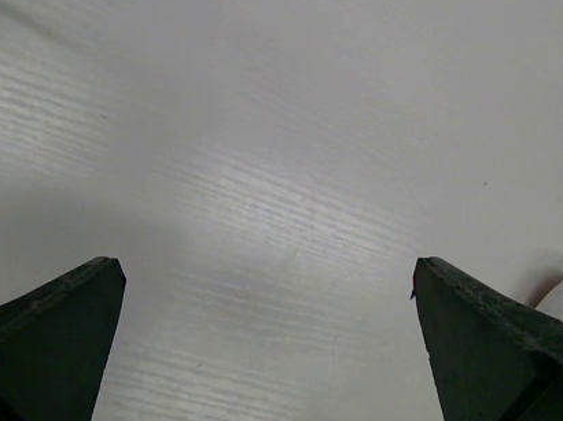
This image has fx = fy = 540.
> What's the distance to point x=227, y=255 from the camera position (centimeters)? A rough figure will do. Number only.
25
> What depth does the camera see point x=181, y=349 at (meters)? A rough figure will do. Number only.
0.24
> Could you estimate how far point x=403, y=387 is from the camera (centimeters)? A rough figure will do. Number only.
30
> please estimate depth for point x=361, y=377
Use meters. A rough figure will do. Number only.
0.29
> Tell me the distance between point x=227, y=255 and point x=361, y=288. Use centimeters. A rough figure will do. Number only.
8
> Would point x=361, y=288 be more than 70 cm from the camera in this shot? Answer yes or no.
no
